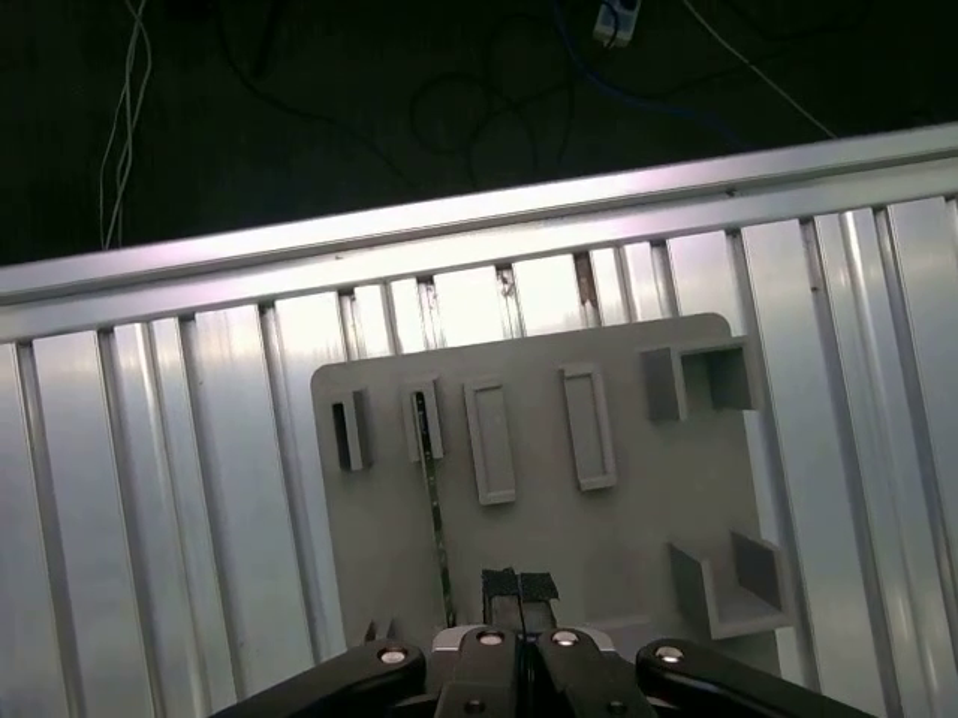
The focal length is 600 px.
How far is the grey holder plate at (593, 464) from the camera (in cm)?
29.2
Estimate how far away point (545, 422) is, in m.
0.287
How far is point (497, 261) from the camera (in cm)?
29.8
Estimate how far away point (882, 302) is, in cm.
30.4
